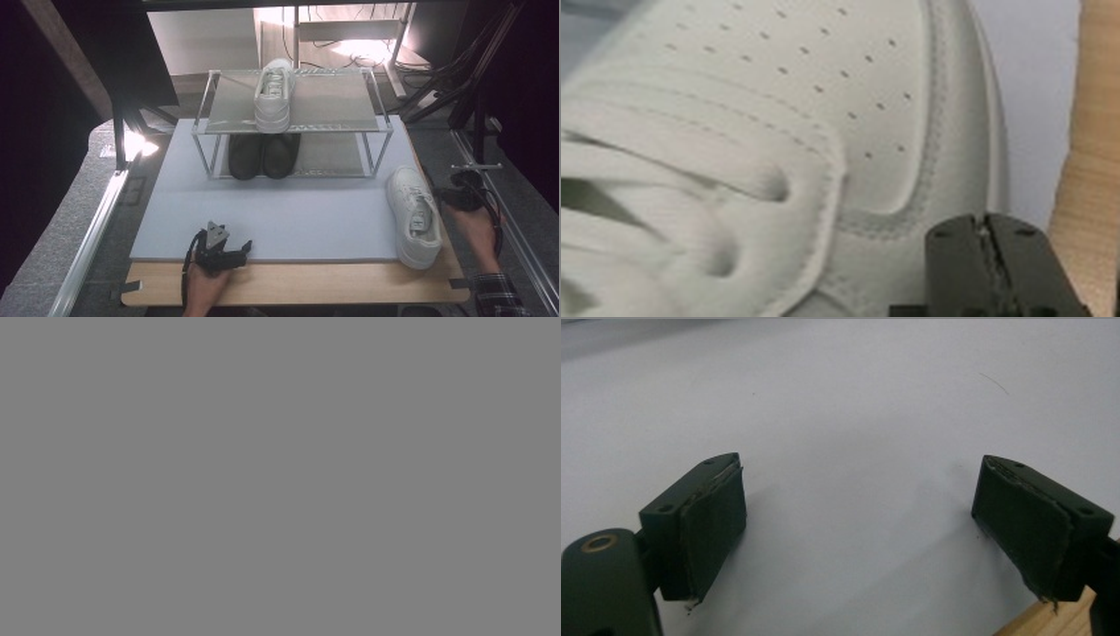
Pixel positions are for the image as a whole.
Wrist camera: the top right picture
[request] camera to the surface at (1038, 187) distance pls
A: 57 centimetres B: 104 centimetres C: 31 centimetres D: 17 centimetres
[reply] D
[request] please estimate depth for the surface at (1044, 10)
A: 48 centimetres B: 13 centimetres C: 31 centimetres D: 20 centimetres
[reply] D
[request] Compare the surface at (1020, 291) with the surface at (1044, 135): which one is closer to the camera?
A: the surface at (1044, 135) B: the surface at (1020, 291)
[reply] B
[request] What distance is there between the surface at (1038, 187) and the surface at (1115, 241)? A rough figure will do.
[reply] 3 centimetres
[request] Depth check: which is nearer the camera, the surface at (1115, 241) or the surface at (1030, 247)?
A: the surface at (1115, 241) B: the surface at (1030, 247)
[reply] B
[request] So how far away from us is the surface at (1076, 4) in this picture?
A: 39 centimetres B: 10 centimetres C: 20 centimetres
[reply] C
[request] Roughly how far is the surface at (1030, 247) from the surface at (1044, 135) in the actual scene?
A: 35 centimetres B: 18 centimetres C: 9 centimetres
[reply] C
